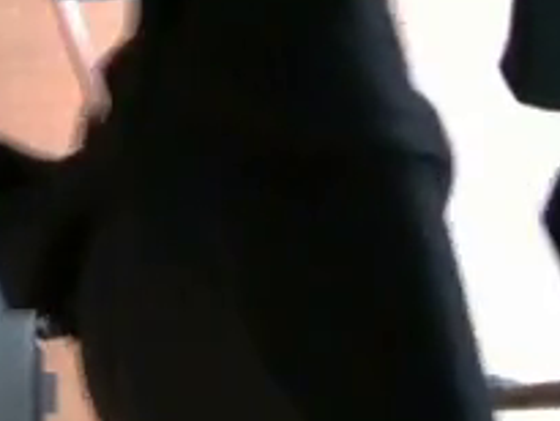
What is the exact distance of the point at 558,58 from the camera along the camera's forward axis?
646 mm

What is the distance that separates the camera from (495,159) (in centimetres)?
128.3

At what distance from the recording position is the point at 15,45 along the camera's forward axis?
1201 mm

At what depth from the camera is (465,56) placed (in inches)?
51.60

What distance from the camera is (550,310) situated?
124.4 cm

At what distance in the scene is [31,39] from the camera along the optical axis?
1.206 metres

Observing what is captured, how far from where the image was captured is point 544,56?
25.62 inches
